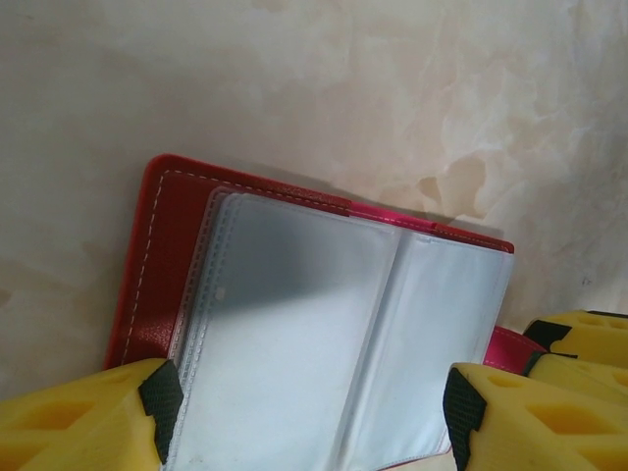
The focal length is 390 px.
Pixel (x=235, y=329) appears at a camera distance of 3.9 inches.
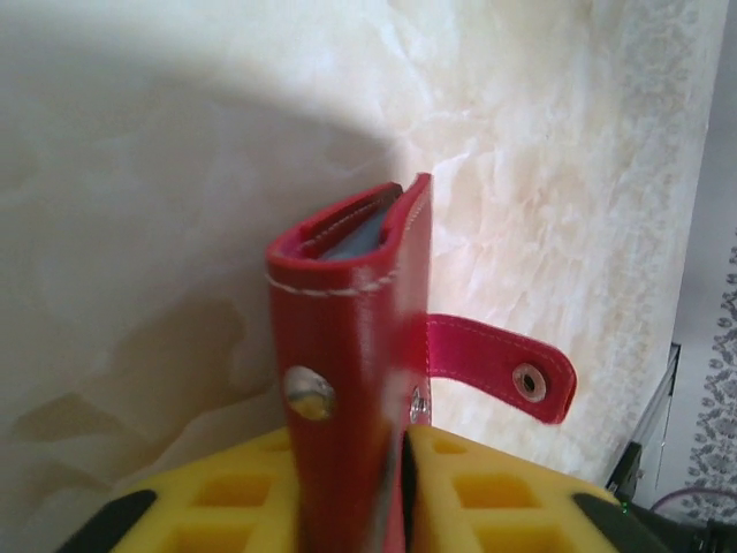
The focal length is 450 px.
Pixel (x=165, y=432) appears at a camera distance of 3.3 inches.
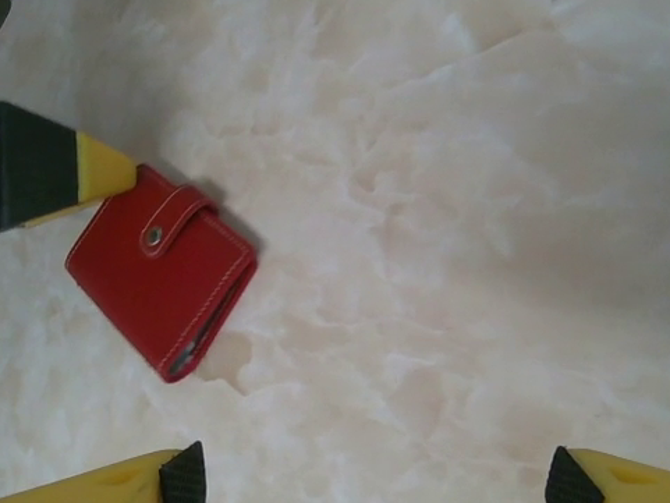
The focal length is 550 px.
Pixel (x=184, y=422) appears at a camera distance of 10.7 inches.
